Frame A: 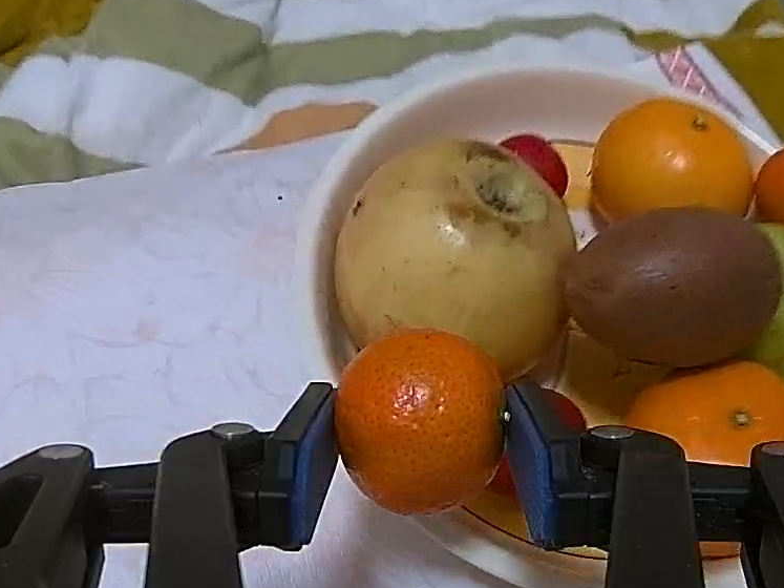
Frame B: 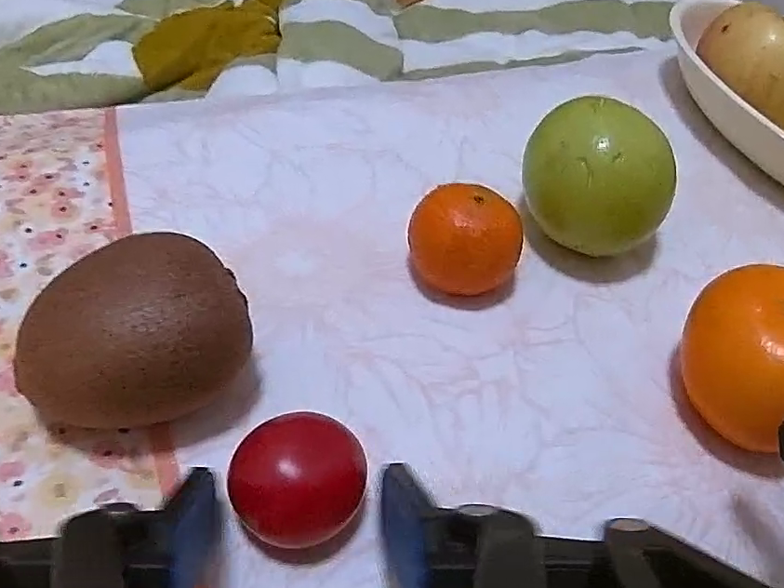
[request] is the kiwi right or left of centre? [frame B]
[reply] left
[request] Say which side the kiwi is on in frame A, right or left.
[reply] right
